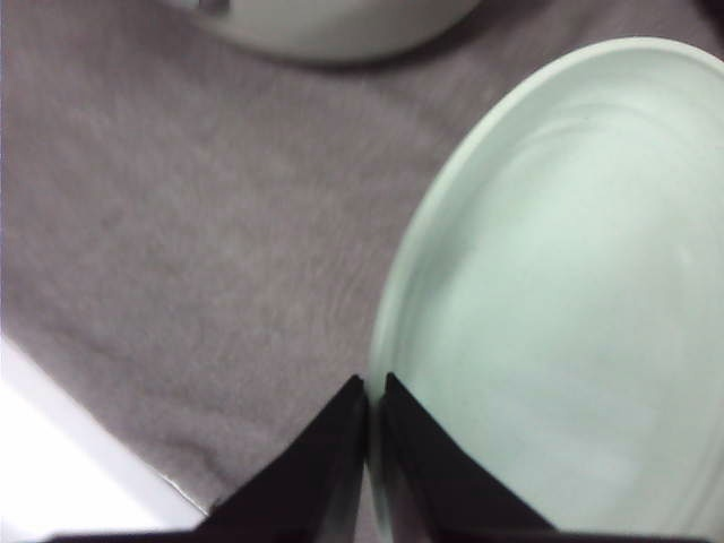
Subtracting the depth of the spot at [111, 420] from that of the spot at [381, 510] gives -0.16 metres.
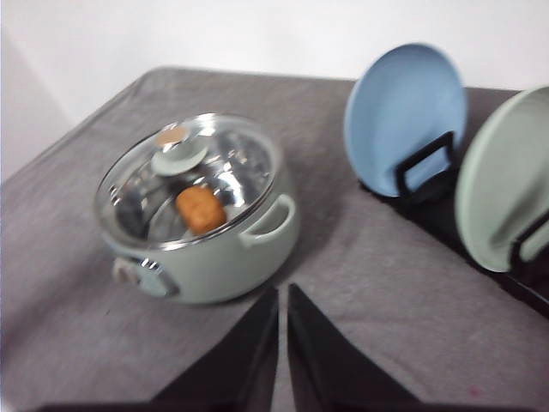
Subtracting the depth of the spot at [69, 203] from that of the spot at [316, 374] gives -0.65 metres.
